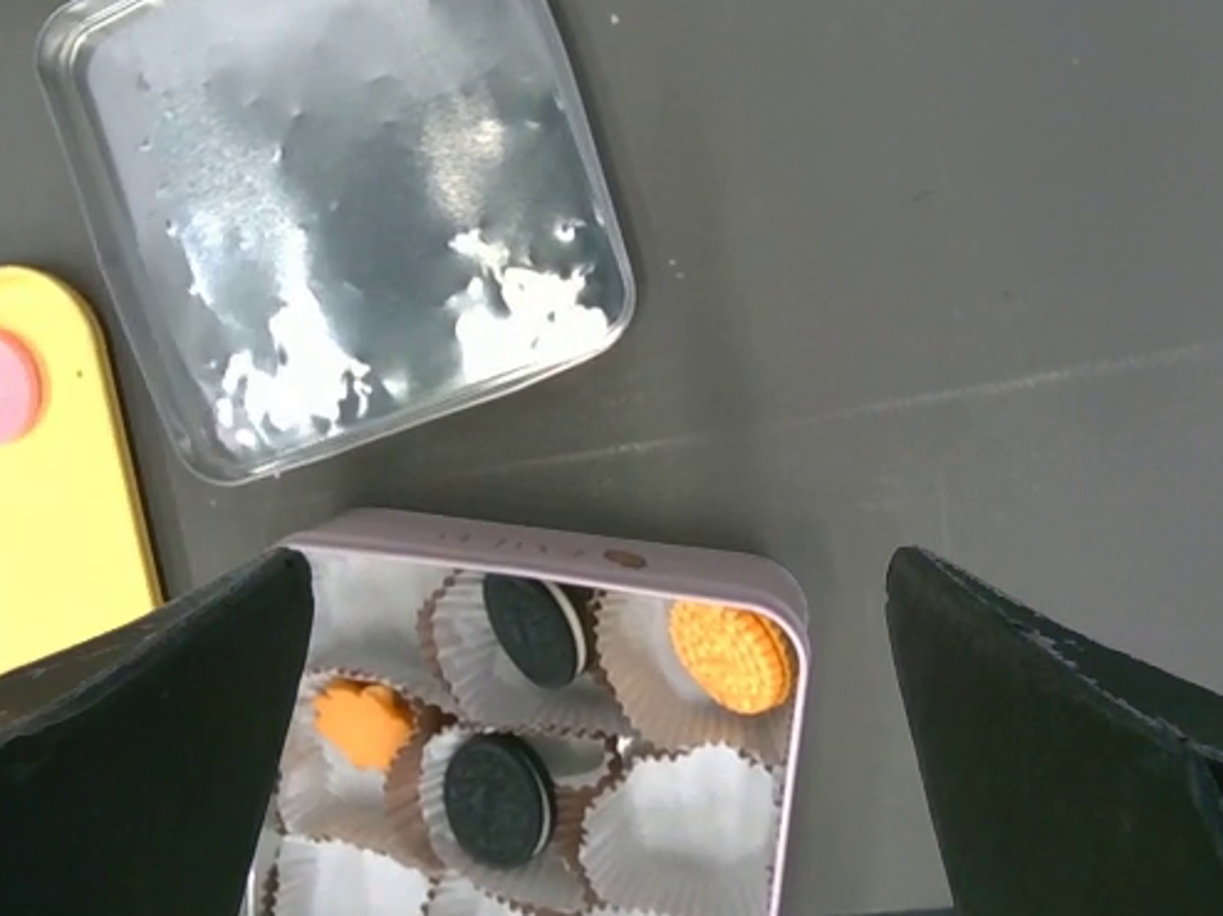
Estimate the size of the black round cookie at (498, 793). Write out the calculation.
Actual span: about 4.5 cm
Opposite edges: (498, 736), (498, 867)
Apparent span = 867 - 736 = 131 px
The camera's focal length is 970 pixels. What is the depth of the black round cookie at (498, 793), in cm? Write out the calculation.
Distance from the camera = focal length * actual span / apparent span = 970 * 4.5 / 131 = 33.3 cm
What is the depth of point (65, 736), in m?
0.081
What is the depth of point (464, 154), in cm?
34.0
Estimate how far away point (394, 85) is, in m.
0.341
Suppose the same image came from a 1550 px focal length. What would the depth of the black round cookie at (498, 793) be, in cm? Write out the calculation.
Distance from the camera = focal length * actual span / apparent span = 1550 * 4.5 / 131 = 53.2 cm
